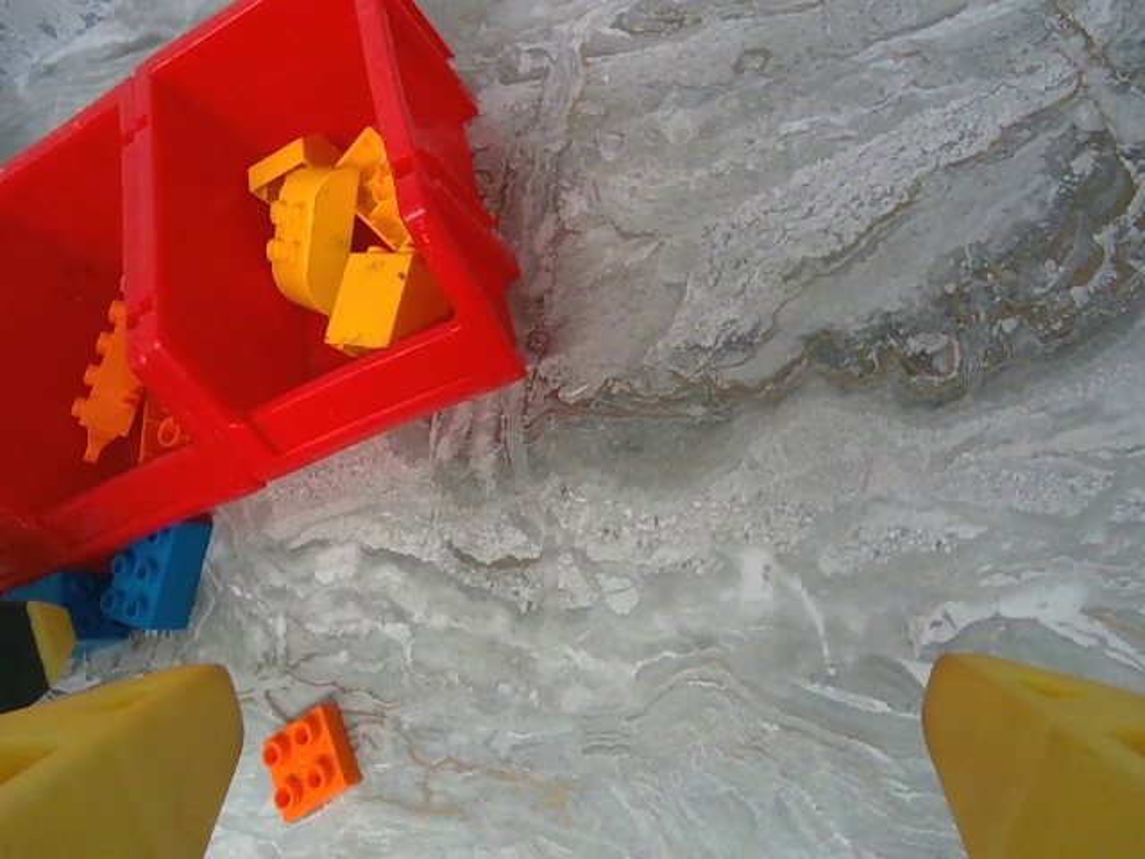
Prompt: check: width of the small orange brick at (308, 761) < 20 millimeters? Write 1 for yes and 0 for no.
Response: 0

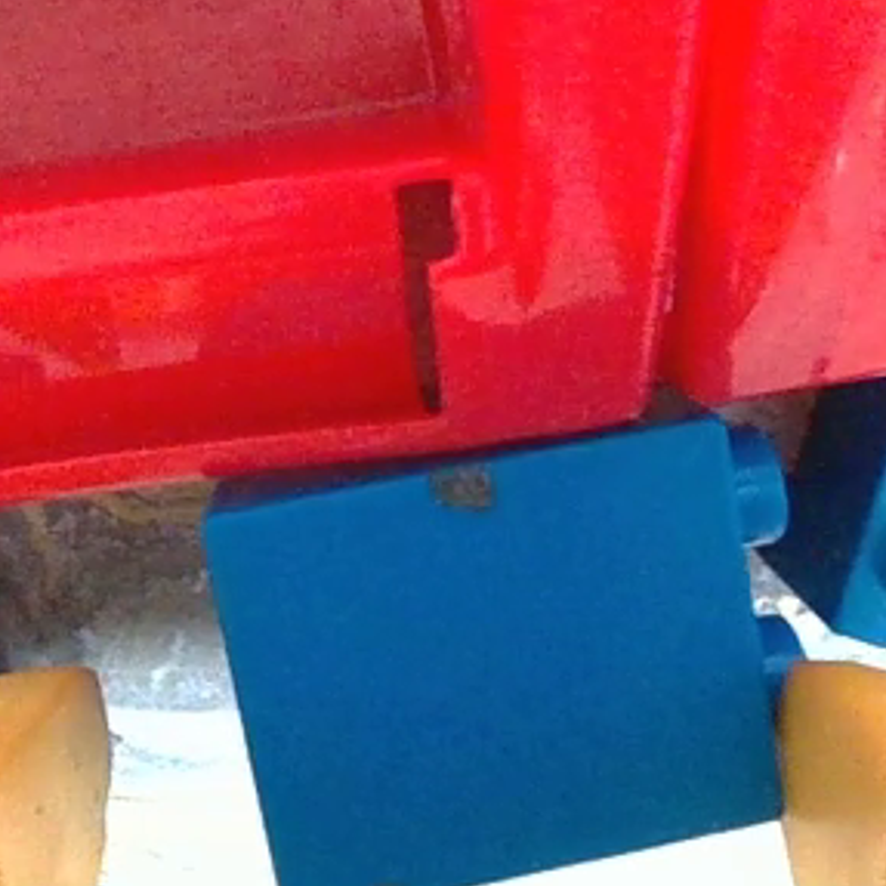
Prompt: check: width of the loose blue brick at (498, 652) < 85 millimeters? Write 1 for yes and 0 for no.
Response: 1

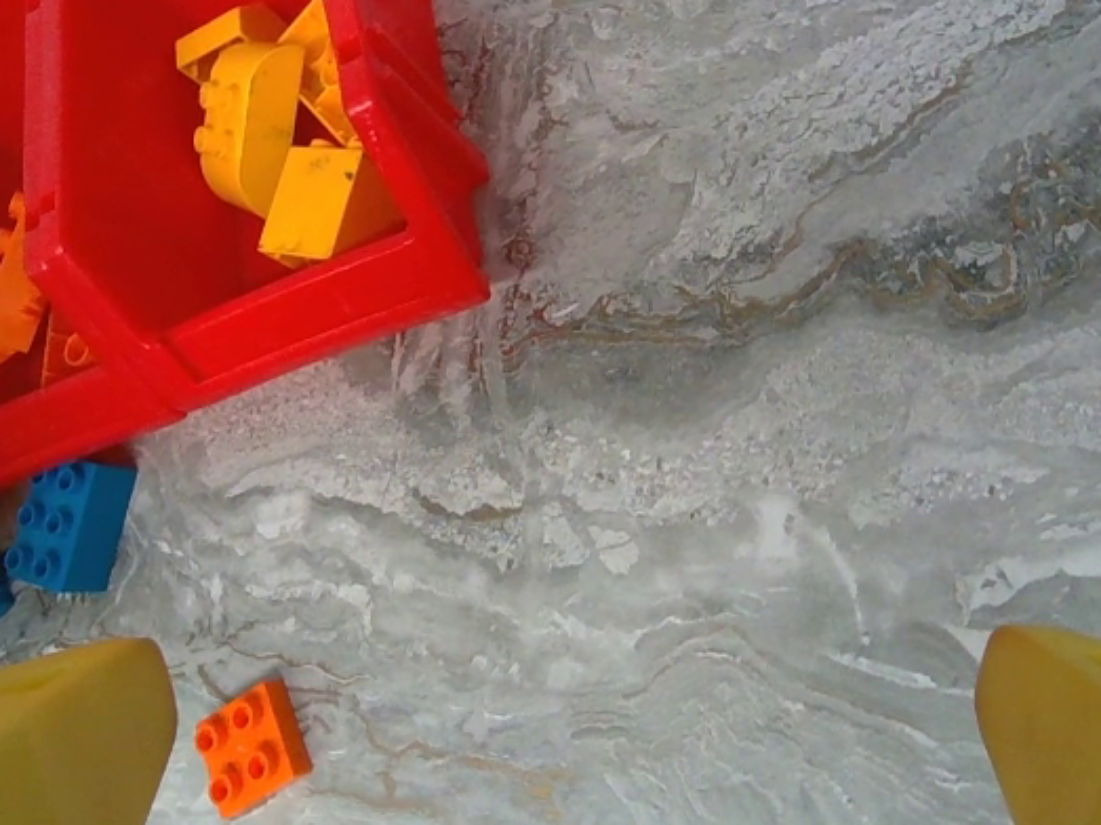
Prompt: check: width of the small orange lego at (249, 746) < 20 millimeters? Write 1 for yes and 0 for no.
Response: 0

